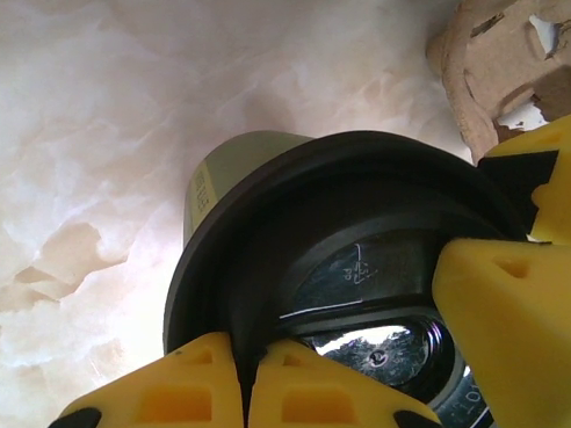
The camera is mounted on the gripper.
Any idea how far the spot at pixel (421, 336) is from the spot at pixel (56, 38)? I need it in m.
0.159 m
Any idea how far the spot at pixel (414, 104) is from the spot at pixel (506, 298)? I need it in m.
0.155 m
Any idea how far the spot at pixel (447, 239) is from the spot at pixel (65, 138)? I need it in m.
0.148 m
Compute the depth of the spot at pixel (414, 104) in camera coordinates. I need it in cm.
21.3 cm
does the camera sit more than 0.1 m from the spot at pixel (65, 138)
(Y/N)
Y
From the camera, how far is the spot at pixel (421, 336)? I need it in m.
0.107 m
